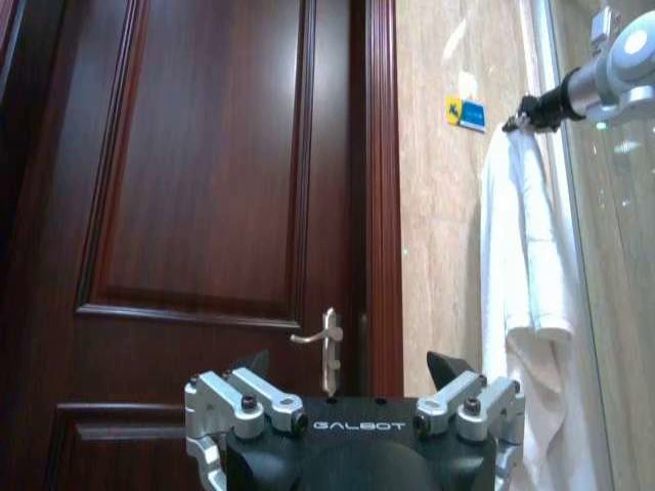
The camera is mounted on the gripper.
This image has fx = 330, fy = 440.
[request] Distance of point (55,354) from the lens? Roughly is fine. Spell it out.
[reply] fifty-eight centimetres
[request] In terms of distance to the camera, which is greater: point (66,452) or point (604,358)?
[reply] point (604,358)
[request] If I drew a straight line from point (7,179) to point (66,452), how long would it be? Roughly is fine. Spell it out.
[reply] thirty-seven centimetres
